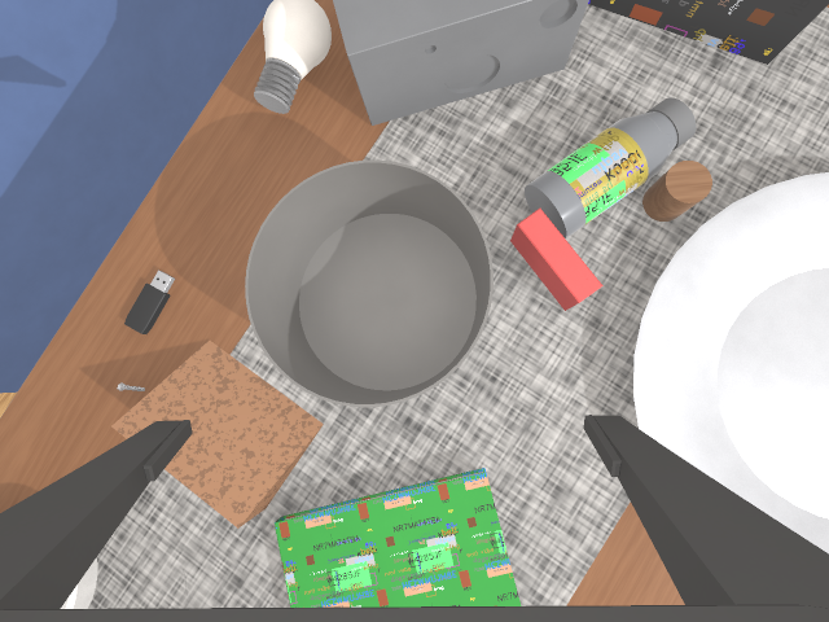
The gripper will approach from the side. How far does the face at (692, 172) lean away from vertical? Around 90 deg
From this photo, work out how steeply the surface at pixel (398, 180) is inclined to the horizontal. Around 87 deg
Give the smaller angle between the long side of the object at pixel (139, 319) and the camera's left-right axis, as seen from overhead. Around 62 deg
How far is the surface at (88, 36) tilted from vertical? Around 0 deg
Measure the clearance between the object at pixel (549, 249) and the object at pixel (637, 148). Around 0.2 in
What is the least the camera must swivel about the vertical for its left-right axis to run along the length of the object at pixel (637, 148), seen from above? Around 35 deg
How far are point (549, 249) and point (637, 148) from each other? Around 3.1 in
